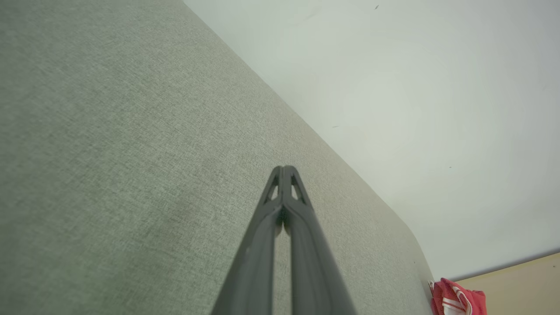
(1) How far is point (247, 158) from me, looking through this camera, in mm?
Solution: 225 mm
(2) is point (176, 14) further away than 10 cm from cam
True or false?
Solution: true
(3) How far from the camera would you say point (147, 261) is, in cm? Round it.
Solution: 11 cm
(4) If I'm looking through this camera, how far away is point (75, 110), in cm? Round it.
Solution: 12 cm
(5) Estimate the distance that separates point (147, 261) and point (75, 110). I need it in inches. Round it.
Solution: 4 in
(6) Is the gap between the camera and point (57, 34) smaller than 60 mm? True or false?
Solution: false
